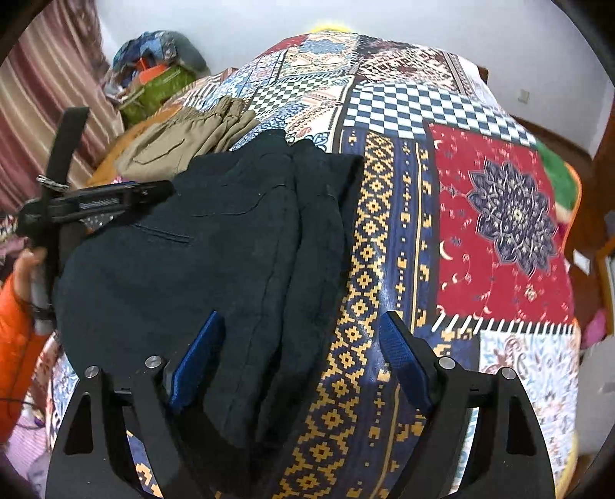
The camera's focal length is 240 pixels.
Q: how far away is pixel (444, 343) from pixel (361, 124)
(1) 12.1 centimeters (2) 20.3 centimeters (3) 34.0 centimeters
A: 2
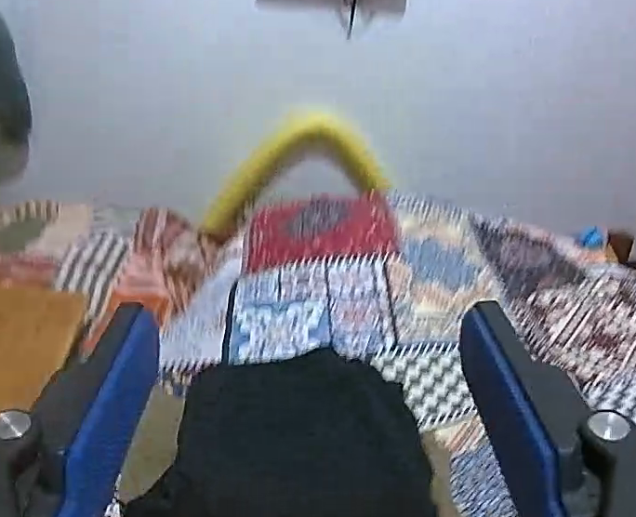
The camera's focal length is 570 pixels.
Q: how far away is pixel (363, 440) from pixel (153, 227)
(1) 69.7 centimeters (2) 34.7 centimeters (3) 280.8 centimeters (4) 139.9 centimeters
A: 1
